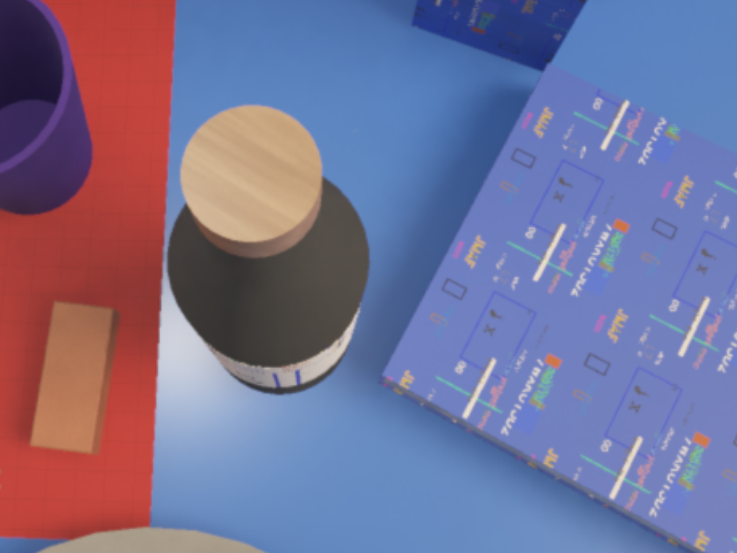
<question>Depth estimate for point <358, 407>, please.
A) 695 mm
B) 291 mm
C) 189 mm
D) 450 mm</question>
<answer>D) 450 mm</answer>
<question>So how far away from us is point <310, 47> in this picture?
A) 1015 mm
B) 477 mm
C) 2160 mm</question>
<answer>B) 477 mm</answer>
<question>Is the bottle seen at <266, 252> farther from the camera than point <350, 384>, or is it the other way around?
A) the bottle seen at <266, 252>
B) point <350, 384></question>
<answer>B) point <350, 384></answer>
<question>What distance is point <642, 353> from the camera at?
A) 428 mm
B) 905 mm</question>
<answer>A) 428 mm</answer>
<question>distance from camera to point <602, 352>?
A) 771 mm
B) 2504 mm
C) 1389 mm
D) 428 mm</question>
<answer>D) 428 mm</answer>
<question>Depth of point <92, 295> from the viewer?
A) 450 mm
B) 839 mm</question>
<answer>A) 450 mm</answer>
<question>does the camera sit more than 490 mm from point <328, 323>
A) No
B) Yes</question>
<answer>A) No</answer>
